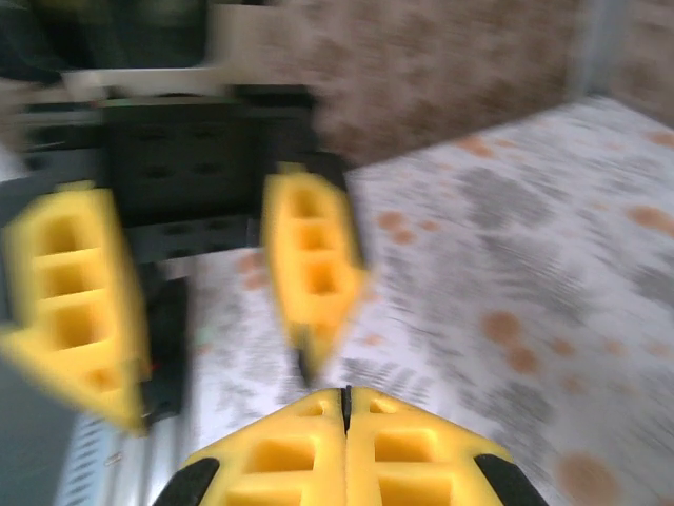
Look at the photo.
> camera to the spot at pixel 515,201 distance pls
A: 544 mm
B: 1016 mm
A
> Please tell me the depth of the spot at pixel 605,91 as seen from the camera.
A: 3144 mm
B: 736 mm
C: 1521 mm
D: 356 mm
B
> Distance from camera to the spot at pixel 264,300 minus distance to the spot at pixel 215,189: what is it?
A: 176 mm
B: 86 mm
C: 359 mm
C
